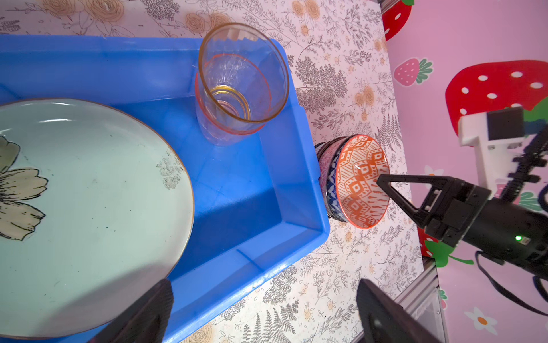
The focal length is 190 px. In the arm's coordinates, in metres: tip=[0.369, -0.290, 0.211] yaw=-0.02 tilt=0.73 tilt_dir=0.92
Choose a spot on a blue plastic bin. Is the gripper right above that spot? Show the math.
Blue plastic bin: at (261, 223)
Spot straight below the gripper: (198, 233)
Offset right in the picture ~ 0.097 m
Offset up in the picture ~ 0.008 m
Picture right, in the arm's axes = (cos(yaw), sin(yaw)) = (cos(-0.02), sin(-0.02)) = (1.000, -0.020)
Picture up, in the arm's axes = (-sin(yaw), cos(yaw)) = (0.020, 1.000)
Move = offset right * picture right + offset up * picture up = 0.097 * (1.000, -0.020) + 0.008 * (0.020, 1.000) = (0.097, 0.006) m
Target = tip + move = (0.369, -0.290) + (0.097, 0.006) = (0.466, -0.284) m
Distance to move = sqrt(0.097**2 + 0.006**2) = 0.097 m
Lined up (within 0.02 m)? 0.097 >= 0.02, so no
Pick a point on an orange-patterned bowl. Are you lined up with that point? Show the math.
Orange-patterned bowl: at (362, 163)
Spot straight below the gripper: (198, 233)
Offset right in the picture ~ 0.227 m
Offset up in the picture ~ 0.095 m
Picture right, in the arm's axes = (cos(yaw), sin(yaw)) = (cos(-0.02), sin(-0.02)) = (1.000, -0.020)
Picture up, in the arm's axes = (-sin(yaw), cos(yaw)) = (0.020, 1.000)
Move = offset right * picture right + offset up * picture up = 0.227 * (1.000, -0.020) + 0.095 * (0.020, 1.000) = (0.229, 0.090) m
Target = tip + move = (0.369, -0.290) + (0.229, 0.090) = (0.598, -0.200) m
Distance to move = sqrt(0.229**2 + 0.090**2) = 0.246 m
Lined up (within 0.02 m)? 0.246 >= 0.02, so no
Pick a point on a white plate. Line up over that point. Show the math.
White plate: at (98, 200)
Spot straight below the gripper: (198, 233)
Offset right in the picture ~ -0.105 m
Offset up in the picture ~ 0.043 m
Picture right, in the arm's axes = (cos(yaw), sin(yaw)) = (cos(-0.02), sin(-0.02)) = (1.000, -0.020)
Picture up, in the arm's axes = (-sin(yaw), cos(yaw)) = (0.020, 1.000)
Move = offset right * picture right + offset up * picture up = -0.105 * (1.000, -0.020) + 0.043 * (0.020, 1.000) = (-0.104, 0.045) m
Target = tip + move = (0.369, -0.290) + (-0.104, 0.045) = (0.265, -0.245) m
Distance to move = sqrt((-0.104)**2 + 0.045**2) = 0.113 m
Already lined up (within 0.02 m)? 0.113 >= 0.02, so no
